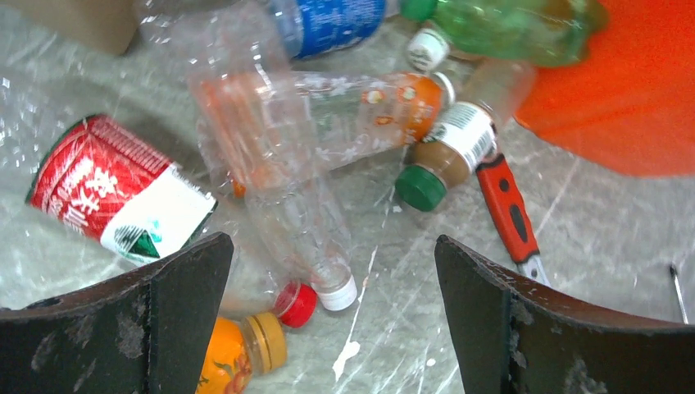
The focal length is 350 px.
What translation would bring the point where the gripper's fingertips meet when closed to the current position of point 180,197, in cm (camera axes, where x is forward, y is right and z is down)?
(5.8, -9.2, -1.9)

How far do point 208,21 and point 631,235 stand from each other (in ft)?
1.645

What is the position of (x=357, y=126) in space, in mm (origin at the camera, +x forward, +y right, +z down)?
(272, 9, -55)

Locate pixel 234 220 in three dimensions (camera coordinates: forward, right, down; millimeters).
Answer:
(272, -86, 16)

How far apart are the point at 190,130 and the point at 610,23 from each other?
1.111 ft

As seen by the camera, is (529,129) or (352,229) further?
(529,129)

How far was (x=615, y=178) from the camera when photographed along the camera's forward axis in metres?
0.421

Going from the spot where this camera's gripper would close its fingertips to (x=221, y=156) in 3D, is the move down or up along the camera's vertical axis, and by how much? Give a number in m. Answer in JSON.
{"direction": "up", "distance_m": 0.045}

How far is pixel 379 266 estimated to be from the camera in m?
0.309

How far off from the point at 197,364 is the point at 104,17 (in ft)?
0.671

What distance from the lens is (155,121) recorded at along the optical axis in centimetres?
25.7

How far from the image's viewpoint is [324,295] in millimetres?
262

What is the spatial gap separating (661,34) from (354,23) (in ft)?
0.691

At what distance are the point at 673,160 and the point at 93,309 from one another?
0.486 meters

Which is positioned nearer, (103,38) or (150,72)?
(103,38)

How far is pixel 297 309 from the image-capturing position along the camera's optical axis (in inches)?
9.93

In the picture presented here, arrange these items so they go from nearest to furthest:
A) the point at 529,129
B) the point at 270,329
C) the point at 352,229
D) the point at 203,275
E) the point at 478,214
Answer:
1. the point at 203,275
2. the point at 270,329
3. the point at 352,229
4. the point at 478,214
5. the point at 529,129

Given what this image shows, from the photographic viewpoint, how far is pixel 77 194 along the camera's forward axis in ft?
0.611

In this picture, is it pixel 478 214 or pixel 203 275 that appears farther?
pixel 478 214

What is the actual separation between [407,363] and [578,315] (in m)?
0.272

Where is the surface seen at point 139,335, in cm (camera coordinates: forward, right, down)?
(8.4, -4.9, 3.2)

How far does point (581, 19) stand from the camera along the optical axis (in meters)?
0.272

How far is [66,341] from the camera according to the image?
0.203 ft

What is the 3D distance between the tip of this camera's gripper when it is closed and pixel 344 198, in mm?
155

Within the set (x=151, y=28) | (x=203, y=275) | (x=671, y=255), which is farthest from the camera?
(x=671, y=255)

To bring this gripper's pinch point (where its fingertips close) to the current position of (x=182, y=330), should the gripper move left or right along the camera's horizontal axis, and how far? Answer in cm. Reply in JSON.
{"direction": "left", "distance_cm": 4.3}

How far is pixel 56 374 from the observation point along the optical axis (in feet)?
0.201
